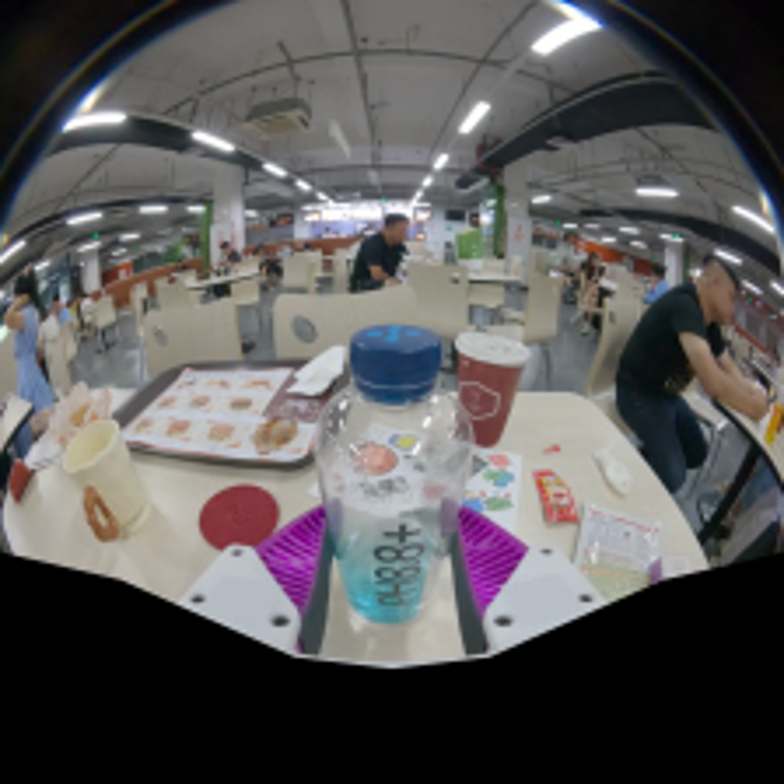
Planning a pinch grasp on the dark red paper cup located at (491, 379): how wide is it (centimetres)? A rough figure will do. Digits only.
7
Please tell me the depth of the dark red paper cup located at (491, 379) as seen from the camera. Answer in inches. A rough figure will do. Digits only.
13
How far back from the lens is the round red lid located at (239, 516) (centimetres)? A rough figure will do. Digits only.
26
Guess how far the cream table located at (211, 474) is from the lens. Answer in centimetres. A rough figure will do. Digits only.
31
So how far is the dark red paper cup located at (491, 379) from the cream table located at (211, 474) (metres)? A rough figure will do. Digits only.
0.35
